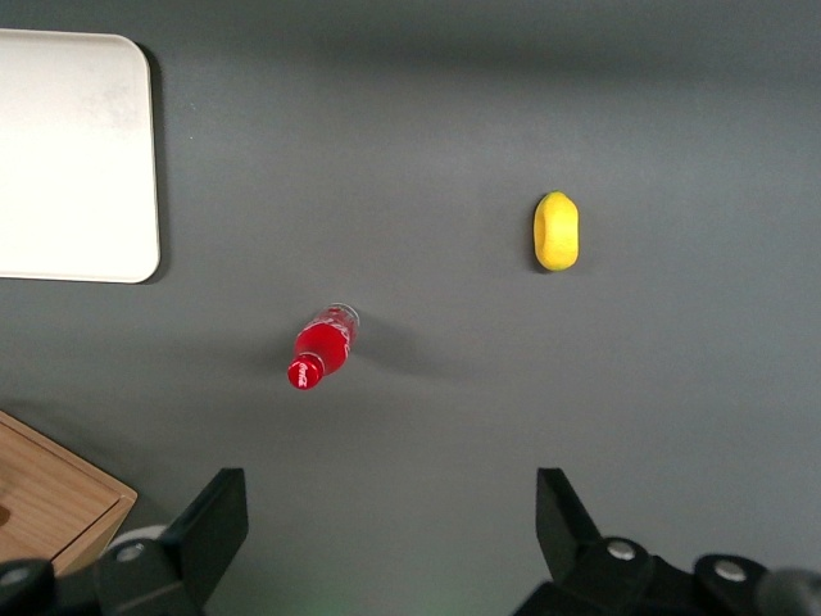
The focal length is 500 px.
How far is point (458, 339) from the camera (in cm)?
59.9
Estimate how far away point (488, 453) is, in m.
0.628
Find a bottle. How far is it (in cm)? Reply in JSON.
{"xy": [326, 339], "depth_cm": 46.6}
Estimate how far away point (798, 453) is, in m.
0.629
